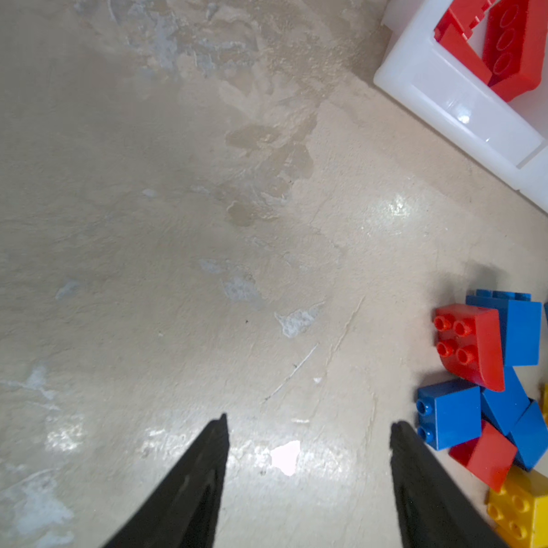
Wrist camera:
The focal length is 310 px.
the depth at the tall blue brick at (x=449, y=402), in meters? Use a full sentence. The tall blue brick at (x=449, y=402) sits 0.194 m from the camera.
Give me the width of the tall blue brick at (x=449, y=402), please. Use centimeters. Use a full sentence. From the image, the width of the tall blue brick at (x=449, y=402) is estimated at 4.3 cm.
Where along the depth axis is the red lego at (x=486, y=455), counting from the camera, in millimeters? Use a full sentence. Along the camera's viewing axis, the red lego at (x=486, y=455) is 206 mm out.
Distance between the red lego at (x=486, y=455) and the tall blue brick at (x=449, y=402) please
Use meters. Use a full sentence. The distance of the red lego at (x=486, y=455) from the tall blue brick at (x=449, y=402) is about 0.050 m.
